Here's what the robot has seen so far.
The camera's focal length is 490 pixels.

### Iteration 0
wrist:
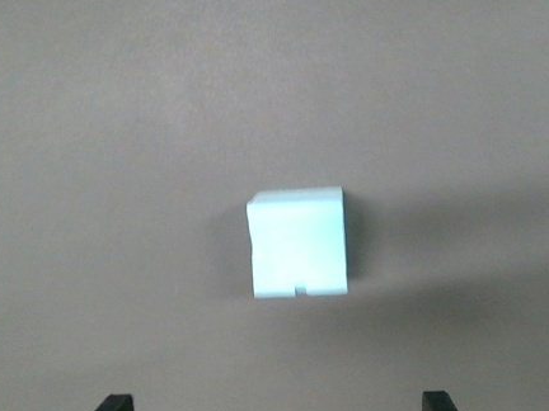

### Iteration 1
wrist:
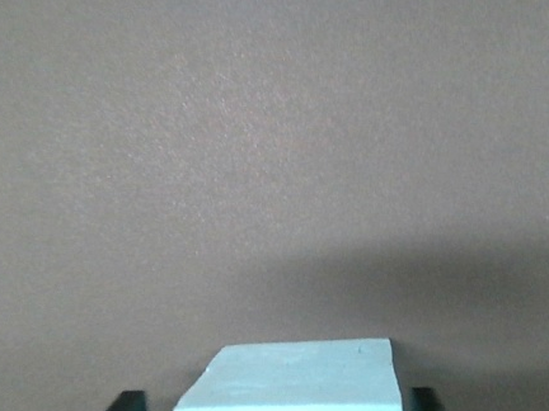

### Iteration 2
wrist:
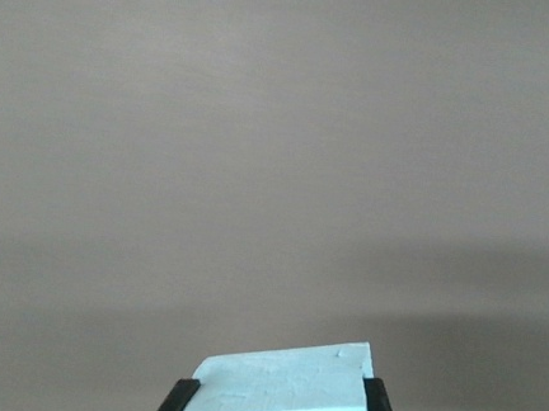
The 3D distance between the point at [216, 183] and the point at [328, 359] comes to 0.213 m.
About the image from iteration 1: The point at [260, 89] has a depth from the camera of 0.186 m.
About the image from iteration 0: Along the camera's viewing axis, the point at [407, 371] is 0.375 m out.
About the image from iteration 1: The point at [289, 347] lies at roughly 0.169 m from the camera.
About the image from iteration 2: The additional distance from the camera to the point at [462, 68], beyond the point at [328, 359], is 0.159 m.
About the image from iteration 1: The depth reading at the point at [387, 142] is 0.178 m.
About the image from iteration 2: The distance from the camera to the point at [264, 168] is 0.356 m.
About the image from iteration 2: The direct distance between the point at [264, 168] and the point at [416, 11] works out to 0.147 m.
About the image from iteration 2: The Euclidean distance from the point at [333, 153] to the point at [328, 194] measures 0.030 m.
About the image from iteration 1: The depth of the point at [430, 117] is 0.176 m.
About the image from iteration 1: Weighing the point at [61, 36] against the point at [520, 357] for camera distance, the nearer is the point at [520, 357].
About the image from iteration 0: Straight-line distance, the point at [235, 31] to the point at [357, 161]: 0.126 m.
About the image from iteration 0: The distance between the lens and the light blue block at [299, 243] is 0.317 m.
